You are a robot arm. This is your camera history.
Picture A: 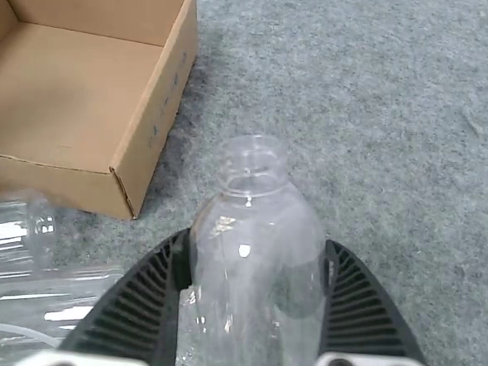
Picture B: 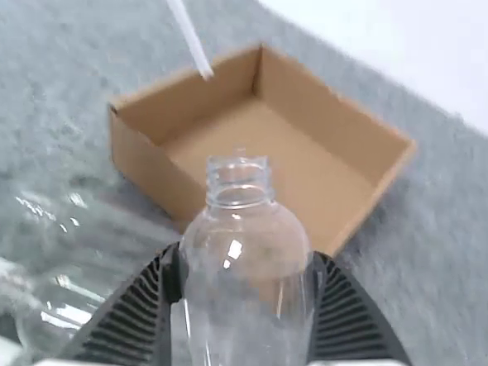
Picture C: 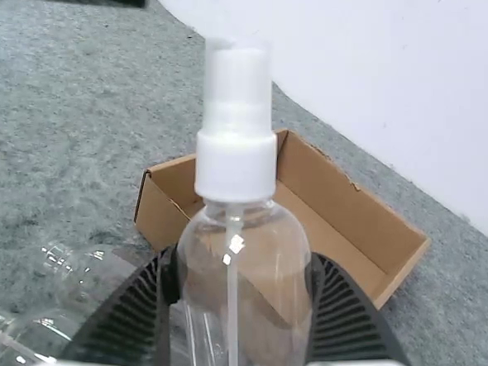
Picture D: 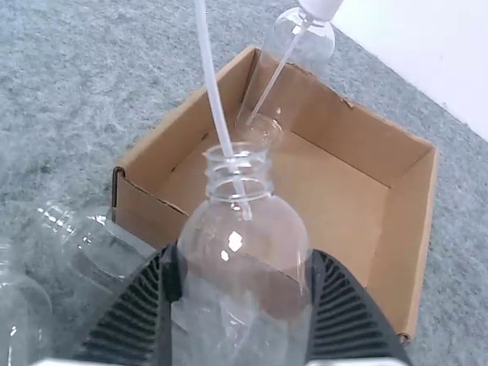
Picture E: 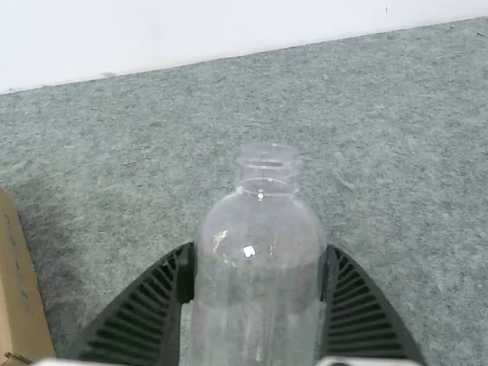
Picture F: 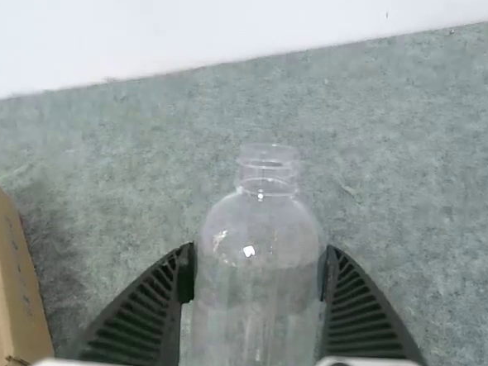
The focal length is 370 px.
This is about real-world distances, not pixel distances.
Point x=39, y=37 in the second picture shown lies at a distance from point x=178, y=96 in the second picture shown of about 16.9 centimetres.
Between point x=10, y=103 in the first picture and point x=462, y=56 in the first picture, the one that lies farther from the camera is point x=462, y=56 in the first picture.
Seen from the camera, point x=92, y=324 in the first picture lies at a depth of 8.5 centimetres.
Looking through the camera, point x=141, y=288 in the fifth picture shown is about 10.4 centimetres away.
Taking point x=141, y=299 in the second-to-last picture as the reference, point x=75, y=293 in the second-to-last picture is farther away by 14.4 centimetres.
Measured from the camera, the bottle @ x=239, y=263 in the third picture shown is 10.7 centimetres away.
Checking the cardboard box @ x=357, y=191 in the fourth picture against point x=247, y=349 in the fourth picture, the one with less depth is point x=247, y=349 in the fourth picture.
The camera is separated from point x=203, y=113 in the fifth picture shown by 32.5 centimetres.
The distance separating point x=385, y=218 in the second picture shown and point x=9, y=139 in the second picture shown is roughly 27.9 centimetres.
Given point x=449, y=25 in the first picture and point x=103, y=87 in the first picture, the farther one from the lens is point x=449, y=25 in the first picture.
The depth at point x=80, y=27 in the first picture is 30.4 centimetres.
